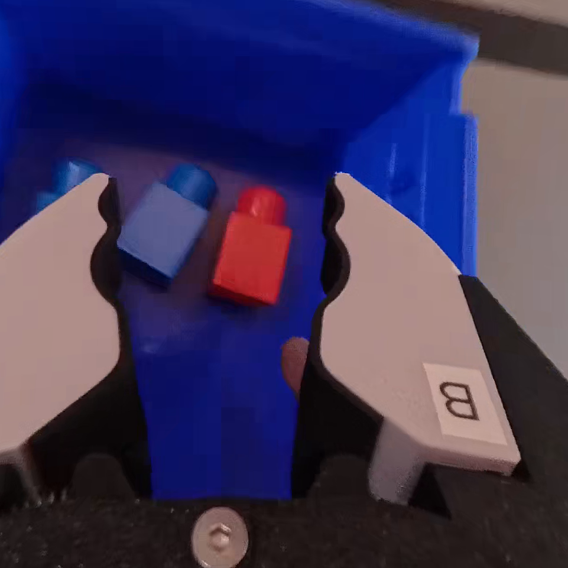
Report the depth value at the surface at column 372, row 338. Approximately 83 mm.
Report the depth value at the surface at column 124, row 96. Approximately 242 mm.
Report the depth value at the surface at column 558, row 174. Approximately 328 mm.
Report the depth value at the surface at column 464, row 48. Approximately 192 mm.
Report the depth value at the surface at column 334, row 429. Approximately 78 mm.
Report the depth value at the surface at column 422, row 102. Approximately 216 mm.
